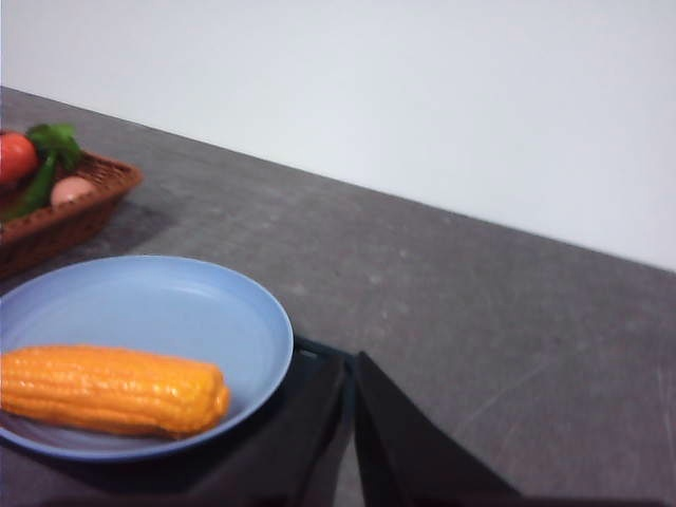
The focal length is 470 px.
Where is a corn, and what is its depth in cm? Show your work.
Pixel: (123, 391)
Edges: (107, 432), (119, 348)
Span in the image = sqrt((119 - 107)^2 + (432 - 348)^2) = 85 px
Real span ≈ 4.5 cm
Distance from the camera = focal length * real span / span in the image = 470 * 4.5 / 85 = 24.9 cm
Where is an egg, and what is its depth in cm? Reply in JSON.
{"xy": [71, 187], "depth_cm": 45.0}
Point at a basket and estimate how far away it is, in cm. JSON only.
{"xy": [32, 238], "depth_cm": 37.6}
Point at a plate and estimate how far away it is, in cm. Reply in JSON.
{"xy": [182, 306], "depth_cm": 38.8}
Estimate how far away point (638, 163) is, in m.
0.630
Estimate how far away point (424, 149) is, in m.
0.707
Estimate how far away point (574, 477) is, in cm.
31.6
